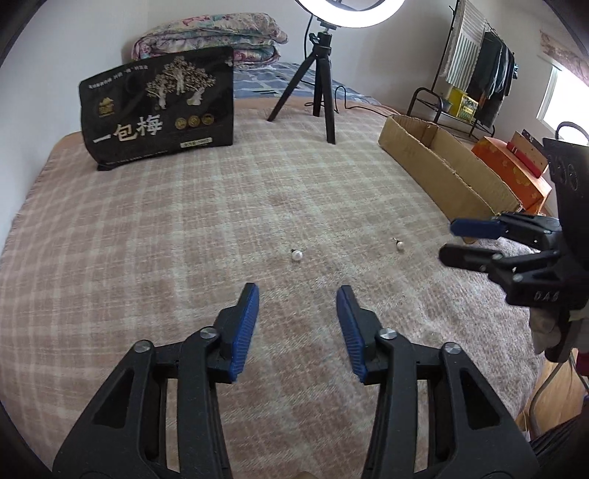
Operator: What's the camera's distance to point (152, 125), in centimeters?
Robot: Approximately 24.3 cm
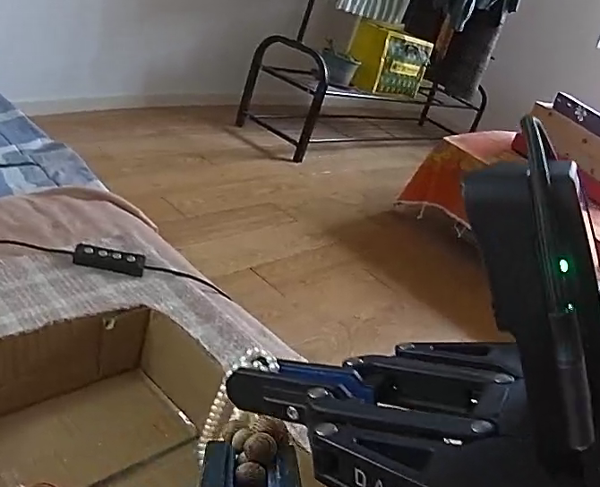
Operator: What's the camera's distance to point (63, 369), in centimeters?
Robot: Approximately 33.9 cm
